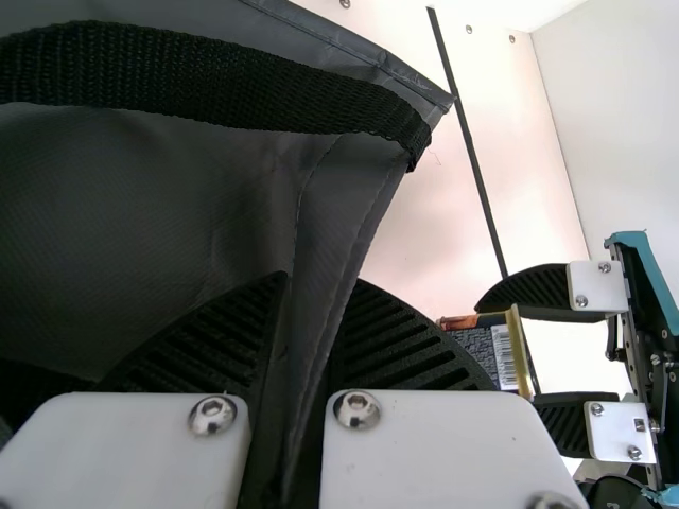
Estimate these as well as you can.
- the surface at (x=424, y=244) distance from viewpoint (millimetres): 473
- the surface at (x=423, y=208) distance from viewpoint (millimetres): 481
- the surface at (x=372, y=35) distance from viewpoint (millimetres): 472
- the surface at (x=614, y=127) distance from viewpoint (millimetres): 670
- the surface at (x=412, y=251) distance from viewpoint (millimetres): 458
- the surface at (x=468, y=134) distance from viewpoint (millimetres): 563
